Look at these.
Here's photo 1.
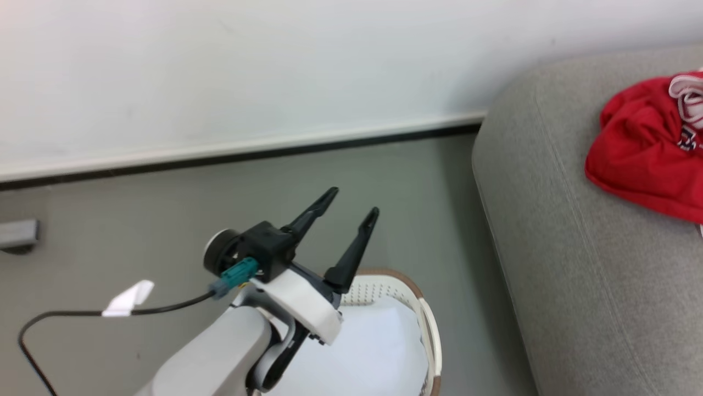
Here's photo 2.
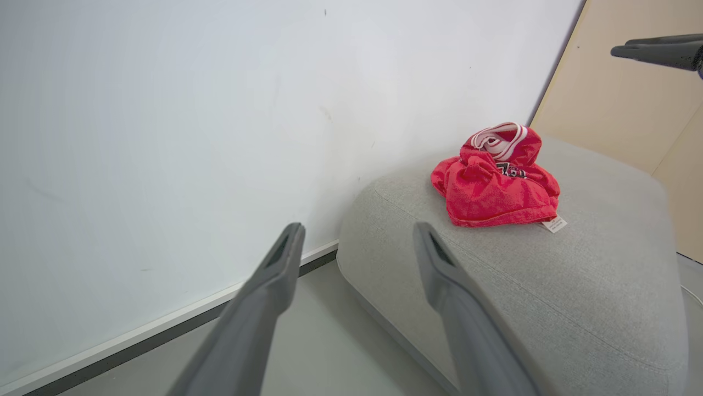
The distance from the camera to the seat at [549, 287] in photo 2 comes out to 35 cm.
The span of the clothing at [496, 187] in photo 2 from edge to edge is 16 cm.
